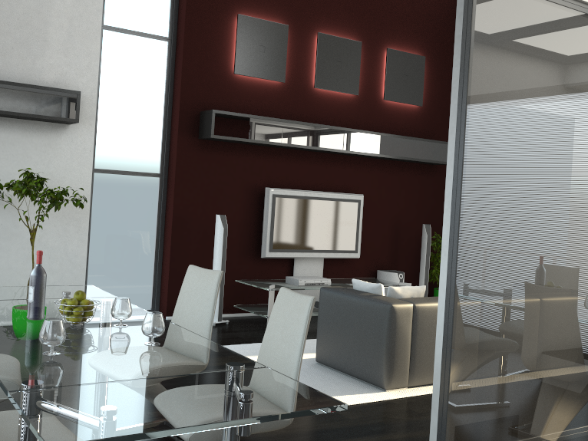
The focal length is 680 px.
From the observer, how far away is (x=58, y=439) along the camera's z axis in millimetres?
1743

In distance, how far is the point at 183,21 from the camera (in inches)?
287

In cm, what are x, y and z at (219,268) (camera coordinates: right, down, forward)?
(-79, 51, 726)

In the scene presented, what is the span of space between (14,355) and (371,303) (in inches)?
123

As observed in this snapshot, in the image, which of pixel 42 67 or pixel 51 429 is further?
pixel 42 67

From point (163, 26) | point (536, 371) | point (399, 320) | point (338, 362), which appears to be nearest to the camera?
point (536, 371)

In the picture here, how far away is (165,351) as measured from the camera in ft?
9.07

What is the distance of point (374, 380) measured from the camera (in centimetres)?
514

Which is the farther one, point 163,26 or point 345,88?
point 345,88

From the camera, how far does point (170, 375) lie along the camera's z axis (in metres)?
2.41

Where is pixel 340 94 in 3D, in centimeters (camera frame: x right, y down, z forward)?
(58, -158, 848)

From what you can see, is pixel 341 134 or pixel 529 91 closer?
pixel 529 91

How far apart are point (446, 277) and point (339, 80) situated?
17.1ft

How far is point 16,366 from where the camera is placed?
240 centimetres

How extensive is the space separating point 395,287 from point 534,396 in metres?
2.31

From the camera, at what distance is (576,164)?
118 inches

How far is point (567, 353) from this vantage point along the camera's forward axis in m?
3.00

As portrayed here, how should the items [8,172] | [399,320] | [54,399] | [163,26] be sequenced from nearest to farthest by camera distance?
[54,399]
[399,320]
[8,172]
[163,26]

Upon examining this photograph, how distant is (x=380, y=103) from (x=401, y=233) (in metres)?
1.77

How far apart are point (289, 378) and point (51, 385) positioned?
0.81 meters

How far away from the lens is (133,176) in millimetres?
7291

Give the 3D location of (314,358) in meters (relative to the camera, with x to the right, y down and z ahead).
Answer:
(0.18, 1.20, 5.98)

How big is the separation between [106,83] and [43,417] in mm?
5675
